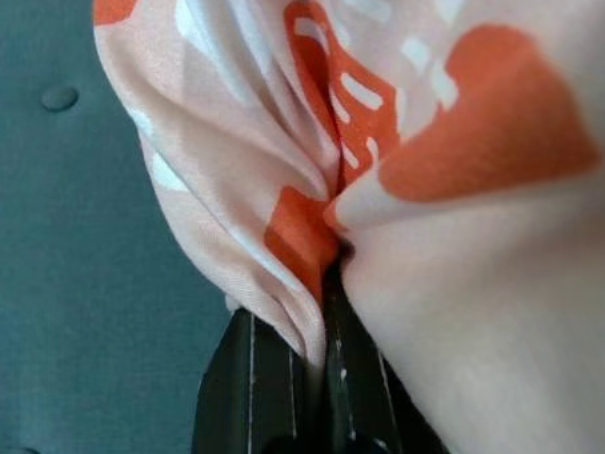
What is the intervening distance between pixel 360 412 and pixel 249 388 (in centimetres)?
1.4

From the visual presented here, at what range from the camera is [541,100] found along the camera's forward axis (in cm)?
6.9

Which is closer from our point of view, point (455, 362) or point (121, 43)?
point (455, 362)

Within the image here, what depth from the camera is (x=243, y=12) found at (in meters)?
0.078

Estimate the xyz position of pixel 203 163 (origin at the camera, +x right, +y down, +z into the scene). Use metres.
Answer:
(-0.015, -0.010, 0.081)

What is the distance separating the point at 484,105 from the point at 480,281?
2.3 cm

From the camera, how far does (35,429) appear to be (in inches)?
8.70

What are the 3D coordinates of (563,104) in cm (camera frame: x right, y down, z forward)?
(3.2, -1.5, 6.9)

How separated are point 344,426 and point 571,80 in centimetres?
5.0

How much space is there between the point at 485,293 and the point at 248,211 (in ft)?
0.113

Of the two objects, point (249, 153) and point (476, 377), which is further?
point (249, 153)

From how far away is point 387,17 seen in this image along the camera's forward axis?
0.072 metres

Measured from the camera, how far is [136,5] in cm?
8.4

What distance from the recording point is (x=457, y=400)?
63mm

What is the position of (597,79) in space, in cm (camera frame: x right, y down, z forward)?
(3.6, -1.8, 6.8)

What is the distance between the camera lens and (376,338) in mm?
74

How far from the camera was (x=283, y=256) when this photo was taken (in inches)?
3.17

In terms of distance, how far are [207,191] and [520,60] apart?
46mm

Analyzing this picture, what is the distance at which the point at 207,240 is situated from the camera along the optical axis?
8.4cm
